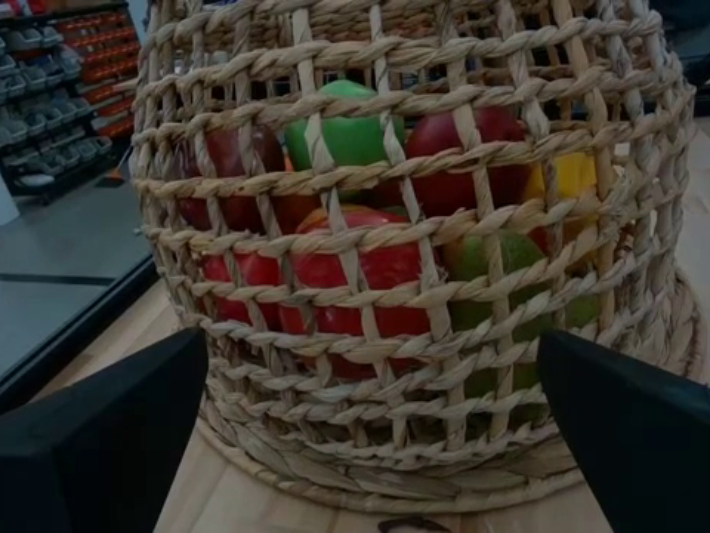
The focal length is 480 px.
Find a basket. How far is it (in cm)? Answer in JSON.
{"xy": [494, 125], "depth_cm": 17.6}
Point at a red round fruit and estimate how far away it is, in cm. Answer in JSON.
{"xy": [443, 190], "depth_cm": 17.8}
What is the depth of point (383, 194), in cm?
18.5
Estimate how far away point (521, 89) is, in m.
0.169
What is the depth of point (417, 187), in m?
0.177
